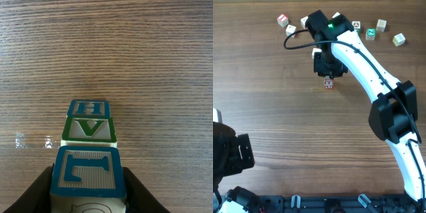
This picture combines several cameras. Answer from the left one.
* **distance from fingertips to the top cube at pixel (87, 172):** 1.5 cm
